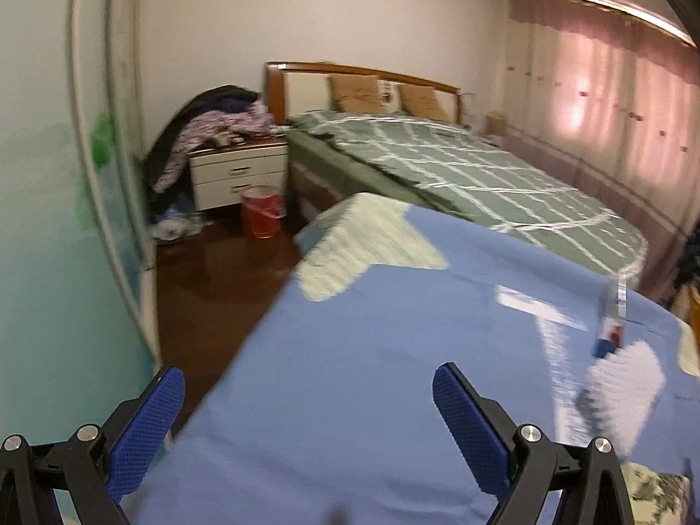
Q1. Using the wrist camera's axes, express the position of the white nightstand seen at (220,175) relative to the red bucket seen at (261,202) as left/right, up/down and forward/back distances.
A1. 10.0 inches left, 7.1 inches up, 0.1 inches forward

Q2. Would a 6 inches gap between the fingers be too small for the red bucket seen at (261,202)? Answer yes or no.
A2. yes

